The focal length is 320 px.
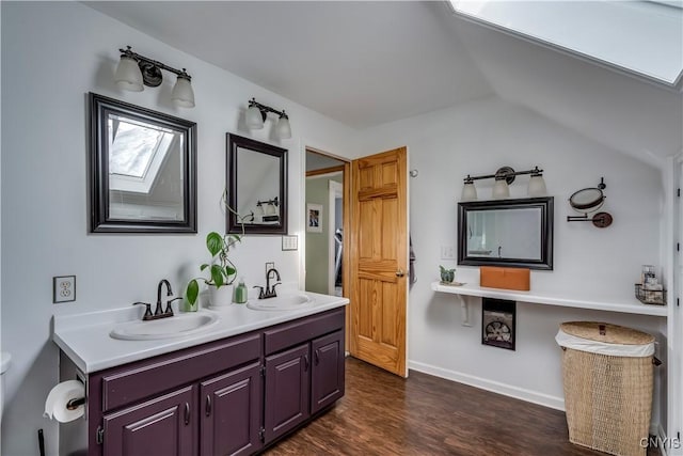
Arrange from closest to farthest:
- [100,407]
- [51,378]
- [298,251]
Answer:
[100,407], [51,378], [298,251]

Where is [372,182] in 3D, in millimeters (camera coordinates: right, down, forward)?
(317, -461, 3184)

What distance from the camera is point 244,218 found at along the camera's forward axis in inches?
94.0

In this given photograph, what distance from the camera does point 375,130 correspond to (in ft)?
11.5

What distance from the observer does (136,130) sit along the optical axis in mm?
1838

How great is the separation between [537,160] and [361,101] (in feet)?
5.06

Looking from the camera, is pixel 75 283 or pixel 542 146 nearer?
pixel 75 283

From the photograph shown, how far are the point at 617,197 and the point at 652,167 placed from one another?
0.26m

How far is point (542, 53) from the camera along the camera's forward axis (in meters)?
1.40

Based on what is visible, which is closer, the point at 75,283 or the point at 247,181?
the point at 75,283

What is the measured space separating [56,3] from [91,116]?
0.55 m

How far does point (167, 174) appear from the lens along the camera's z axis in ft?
6.47

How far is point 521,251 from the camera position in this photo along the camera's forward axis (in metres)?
2.56

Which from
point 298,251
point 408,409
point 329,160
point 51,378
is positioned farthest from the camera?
point 329,160

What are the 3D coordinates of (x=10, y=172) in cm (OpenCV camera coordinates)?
(-151, -25, 144)

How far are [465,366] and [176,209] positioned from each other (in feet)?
8.79

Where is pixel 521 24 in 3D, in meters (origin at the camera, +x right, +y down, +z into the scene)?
(0.77, -0.87, 1.35)

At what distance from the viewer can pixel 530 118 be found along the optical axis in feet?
8.36

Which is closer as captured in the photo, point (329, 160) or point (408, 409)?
point (408, 409)

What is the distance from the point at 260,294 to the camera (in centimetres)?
244

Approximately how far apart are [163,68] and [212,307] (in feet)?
4.89

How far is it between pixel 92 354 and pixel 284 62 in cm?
198

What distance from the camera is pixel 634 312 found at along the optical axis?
6.18 feet
